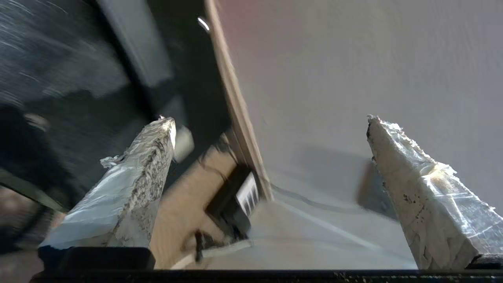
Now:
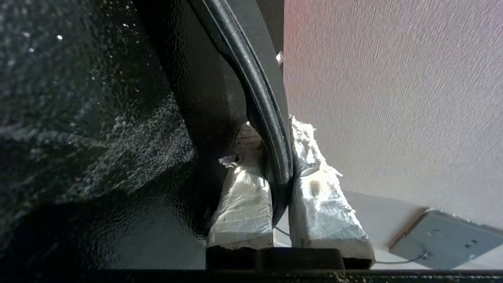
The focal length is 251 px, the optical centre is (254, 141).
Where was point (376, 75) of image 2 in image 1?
[311, 62]
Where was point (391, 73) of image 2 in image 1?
[321, 60]
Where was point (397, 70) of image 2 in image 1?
[323, 58]
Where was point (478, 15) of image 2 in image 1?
[358, 18]
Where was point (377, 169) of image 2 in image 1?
[335, 141]
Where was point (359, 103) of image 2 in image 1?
[307, 84]
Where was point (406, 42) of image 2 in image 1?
[323, 37]
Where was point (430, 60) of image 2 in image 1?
[341, 50]
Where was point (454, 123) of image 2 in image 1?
[374, 99]
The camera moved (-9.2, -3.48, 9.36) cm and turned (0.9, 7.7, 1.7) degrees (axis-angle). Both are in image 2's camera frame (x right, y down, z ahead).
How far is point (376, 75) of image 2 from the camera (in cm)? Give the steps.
Match in image 1: (311, 62)
Lens distortion: small
With the camera's turn undone = (311, 62) rotated by (-0.9, -7.7, -1.7) degrees = (274, 67)
Parallax in x = 274 - 376 = -102 px
Pixels from centre = 274 - 254 = 20 px
Depth = (focal length · move right - pixels from centre · move ahead) / parallax = (251 · (-9.2) - 20 · 9.36) / (-102) = (-2309.2 - 187.2) / (-102) = -2496.4 / (-102) = 24.5 cm
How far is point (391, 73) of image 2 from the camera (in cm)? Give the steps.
Match in image 1: (321, 60)
Lens distortion: small
With the camera's turn undone = (321, 60) rotated by (-0.9, -7.7, -1.7) degrees = (283, 65)
Parallax in x = 283 - 391 = -108 px
Pixels from centre = 283 - 254 = 29 px
Depth = (focal length · move right - pixels from centre · move ahead) / parallax = (251 · (-9.2) - 29 · 9.36) / (-108) = (-2309.2 - 271.44) / (-108) = -2580.64 / (-108) = 23.9 cm
